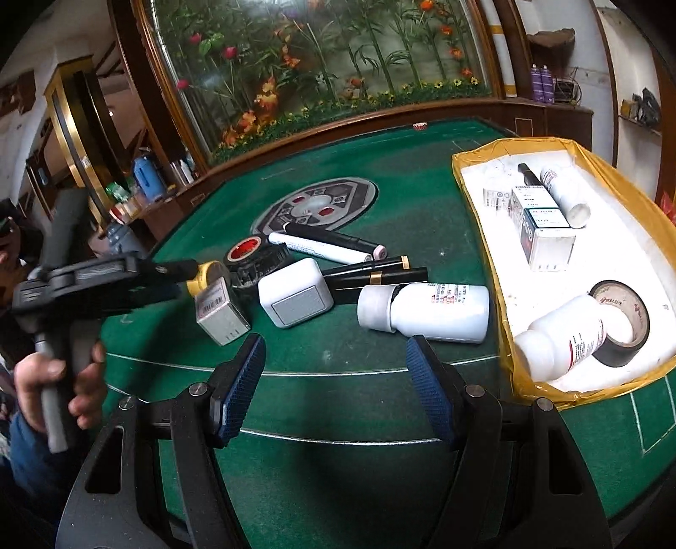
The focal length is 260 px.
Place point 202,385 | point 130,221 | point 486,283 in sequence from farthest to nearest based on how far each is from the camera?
point 130,221, point 486,283, point 202,385

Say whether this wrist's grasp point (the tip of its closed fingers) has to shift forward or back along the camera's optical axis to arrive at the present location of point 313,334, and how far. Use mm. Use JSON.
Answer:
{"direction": "forward", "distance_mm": 62}

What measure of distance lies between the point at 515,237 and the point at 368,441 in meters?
0.196

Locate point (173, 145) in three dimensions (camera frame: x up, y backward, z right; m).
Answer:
(0.868, -1.320, -1.062)

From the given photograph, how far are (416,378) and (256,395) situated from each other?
0.116 metres

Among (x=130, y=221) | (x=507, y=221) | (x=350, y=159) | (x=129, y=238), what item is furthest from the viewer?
(x=130, y=221)

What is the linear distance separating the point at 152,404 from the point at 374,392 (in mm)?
118

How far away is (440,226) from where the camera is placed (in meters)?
0.241

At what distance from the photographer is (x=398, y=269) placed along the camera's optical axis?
0.194 meters

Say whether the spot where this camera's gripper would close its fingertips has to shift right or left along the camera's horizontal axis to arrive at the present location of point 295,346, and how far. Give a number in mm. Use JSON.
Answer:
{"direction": "left", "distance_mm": 29}

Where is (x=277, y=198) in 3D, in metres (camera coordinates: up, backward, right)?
(0.142, -0.450, -0.102)

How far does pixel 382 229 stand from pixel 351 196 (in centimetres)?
10.7

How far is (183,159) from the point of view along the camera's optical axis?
1374 millimetres

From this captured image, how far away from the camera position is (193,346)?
0.725ft

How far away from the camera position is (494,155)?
25.3cm

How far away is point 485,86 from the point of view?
0.931 meters

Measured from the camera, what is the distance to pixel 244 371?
8.8 cm

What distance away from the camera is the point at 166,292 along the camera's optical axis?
0.789 ft

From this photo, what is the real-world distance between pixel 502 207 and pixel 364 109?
1.239 meters

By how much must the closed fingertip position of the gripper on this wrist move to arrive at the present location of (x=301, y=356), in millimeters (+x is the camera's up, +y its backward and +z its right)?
(-20, -49, -24)

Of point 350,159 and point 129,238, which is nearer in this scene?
point 350,159

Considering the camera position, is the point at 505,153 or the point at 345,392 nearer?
the point at 345,392

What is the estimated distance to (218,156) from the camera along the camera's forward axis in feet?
4.532

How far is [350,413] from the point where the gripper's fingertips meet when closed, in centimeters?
4.4

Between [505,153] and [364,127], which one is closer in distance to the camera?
[505,153]

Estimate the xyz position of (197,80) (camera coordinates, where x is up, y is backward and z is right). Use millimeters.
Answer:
(1169, -1057, -816)

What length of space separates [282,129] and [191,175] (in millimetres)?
678
